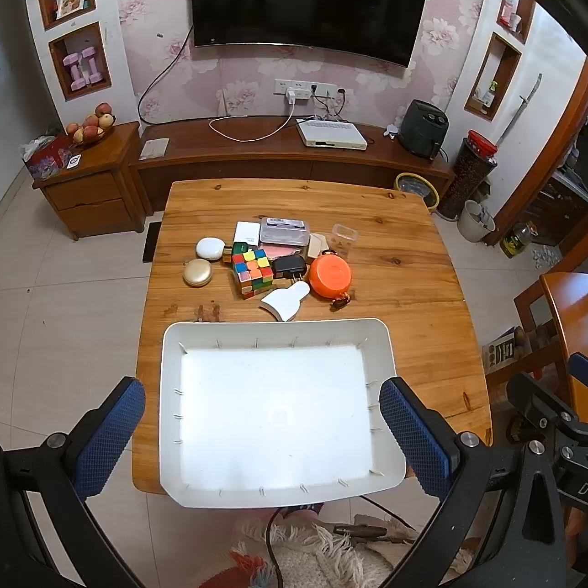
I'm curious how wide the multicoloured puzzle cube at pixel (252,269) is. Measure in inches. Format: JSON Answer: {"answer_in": 2.2}
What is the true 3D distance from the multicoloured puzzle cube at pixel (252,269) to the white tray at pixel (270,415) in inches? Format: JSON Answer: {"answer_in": 9.0}
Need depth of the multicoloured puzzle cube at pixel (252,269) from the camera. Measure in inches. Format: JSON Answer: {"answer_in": 17.5}
